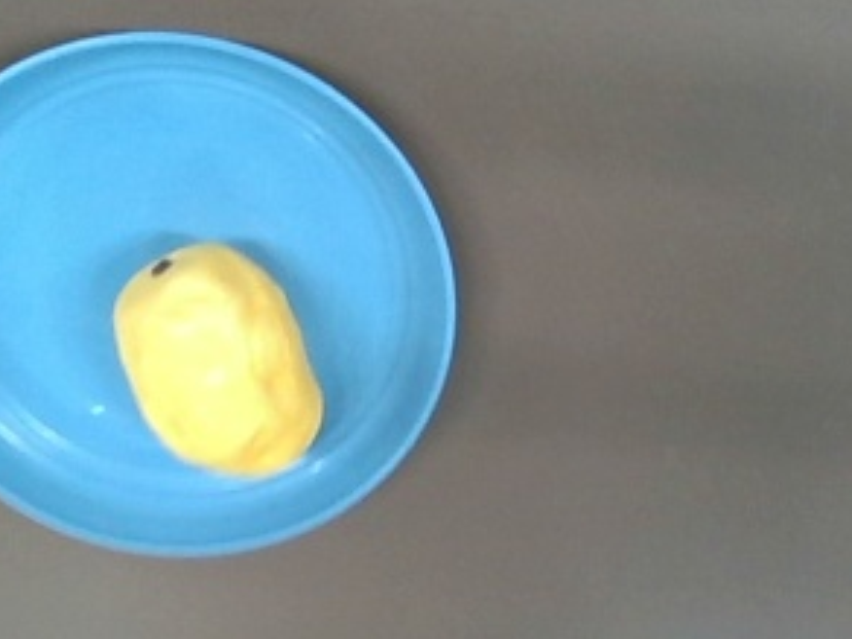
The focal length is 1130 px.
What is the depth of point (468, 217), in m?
0.393
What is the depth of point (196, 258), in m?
0.369
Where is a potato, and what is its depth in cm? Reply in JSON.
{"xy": [211, 363], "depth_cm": 36.8}
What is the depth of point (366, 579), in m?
0.470
